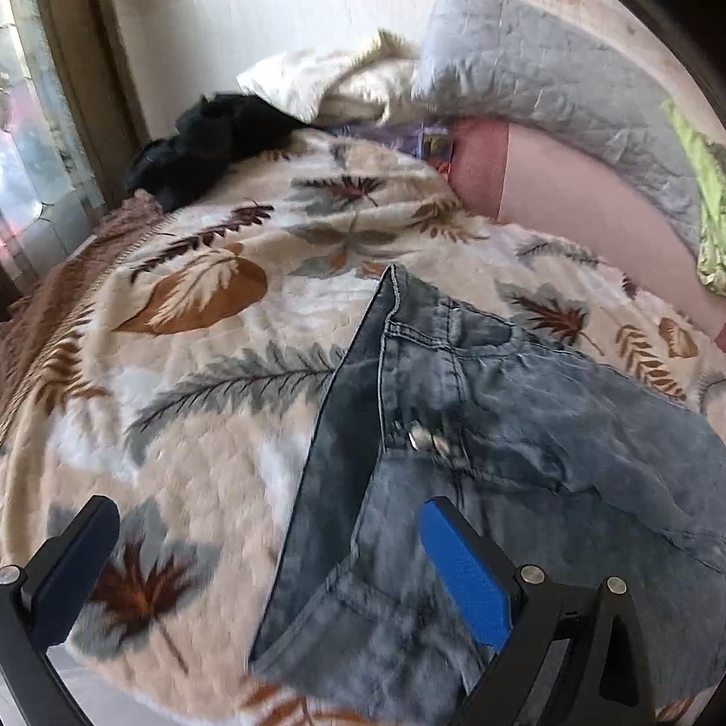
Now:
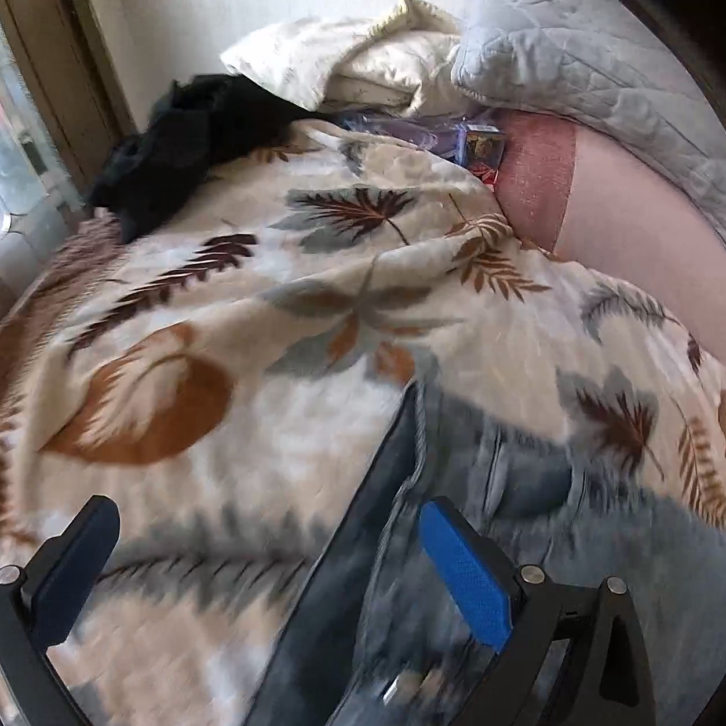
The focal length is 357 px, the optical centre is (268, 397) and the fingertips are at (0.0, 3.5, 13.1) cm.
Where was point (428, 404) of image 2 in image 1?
[398, 275]
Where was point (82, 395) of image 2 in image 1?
[147, 297]
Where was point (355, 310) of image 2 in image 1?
[346, 243]
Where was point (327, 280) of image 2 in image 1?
[327, 222]
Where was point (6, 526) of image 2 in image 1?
[73, 390]
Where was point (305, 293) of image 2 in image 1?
[313, 228]
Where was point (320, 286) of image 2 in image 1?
[323, 225]
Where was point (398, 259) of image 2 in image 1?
[373, 214]
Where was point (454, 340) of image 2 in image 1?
[416, 259]
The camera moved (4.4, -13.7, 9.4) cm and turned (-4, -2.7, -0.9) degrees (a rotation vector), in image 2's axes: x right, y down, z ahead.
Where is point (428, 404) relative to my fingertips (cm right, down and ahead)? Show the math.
In image 1: (398, 275)
Lens distortion: too large to triangulate
Depth: about 20.7 cm
Right of the camera: about 10.0 cm
Down from the camera: about 0.4 cm
From the fingertips = (right, down, depth) - fingertips = (10.0, 0.4, 20.7) - (0.0, 3.5, 13.1) = (10.0, -3.1, 7.6) cm
Between the fingers? no
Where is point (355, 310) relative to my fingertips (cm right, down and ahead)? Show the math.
In image 1: (346, 243)
Lens distortion: too large to triangulate
Depth: about 27.4 cm
Right of the camera: about 7.0 cm
Down from the camera: about -6.9 cm
From the fingertips = (right, down, depth) - fingertips = (7.0, -6.9, 27.4) - (0.0, 3.5, 13.1) = (7.0, -10.4, 14.3) cm
Between the fingers? no
